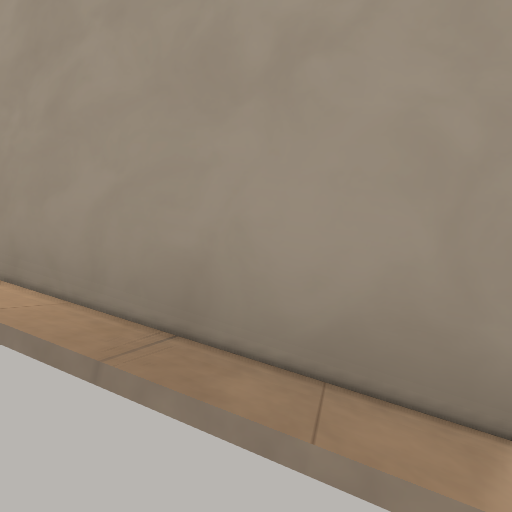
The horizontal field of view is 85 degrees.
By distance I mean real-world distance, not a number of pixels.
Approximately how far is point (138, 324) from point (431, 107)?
102.1cm

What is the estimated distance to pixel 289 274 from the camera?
0.759 m

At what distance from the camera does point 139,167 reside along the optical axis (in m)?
0.948

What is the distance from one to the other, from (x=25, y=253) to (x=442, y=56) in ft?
4.920

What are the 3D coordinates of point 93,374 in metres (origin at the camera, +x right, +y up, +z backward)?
(-0.344, -0.251, -0.588)

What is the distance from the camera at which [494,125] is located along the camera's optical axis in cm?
64.1

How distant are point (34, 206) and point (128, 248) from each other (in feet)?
1.636

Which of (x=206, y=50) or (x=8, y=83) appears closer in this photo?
(x=206, y=50)

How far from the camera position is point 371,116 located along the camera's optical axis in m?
0.726

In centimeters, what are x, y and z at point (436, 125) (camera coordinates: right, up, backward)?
(44.1, 31.9, -67.8)

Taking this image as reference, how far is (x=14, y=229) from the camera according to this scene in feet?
3.664

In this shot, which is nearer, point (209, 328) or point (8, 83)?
point (209, 328)

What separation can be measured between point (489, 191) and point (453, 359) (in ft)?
1.283

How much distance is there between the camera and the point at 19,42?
120.4cm

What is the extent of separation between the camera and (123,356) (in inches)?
24.89

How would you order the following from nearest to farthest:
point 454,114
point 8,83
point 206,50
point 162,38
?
point 454,114
point 206,50
point 162,38
point 8,83

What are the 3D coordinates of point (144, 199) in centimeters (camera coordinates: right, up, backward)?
(-37.4, 18.9, -93.0)

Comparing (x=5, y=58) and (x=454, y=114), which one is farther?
(x=5, y=58)

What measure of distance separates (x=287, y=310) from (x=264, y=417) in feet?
0.993

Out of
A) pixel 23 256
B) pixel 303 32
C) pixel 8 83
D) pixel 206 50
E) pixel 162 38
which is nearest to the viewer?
pixel 303 32

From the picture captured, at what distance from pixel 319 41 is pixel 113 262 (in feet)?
3.057

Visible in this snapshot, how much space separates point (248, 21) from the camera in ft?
2.831

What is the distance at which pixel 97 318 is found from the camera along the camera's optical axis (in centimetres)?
87.2
